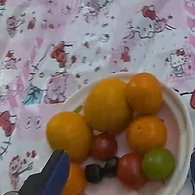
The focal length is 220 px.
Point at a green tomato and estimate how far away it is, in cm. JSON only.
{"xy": [158, 162], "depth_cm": 19.8}
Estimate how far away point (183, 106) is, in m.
0.220
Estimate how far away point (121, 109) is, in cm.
23.5
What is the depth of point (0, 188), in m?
0.278
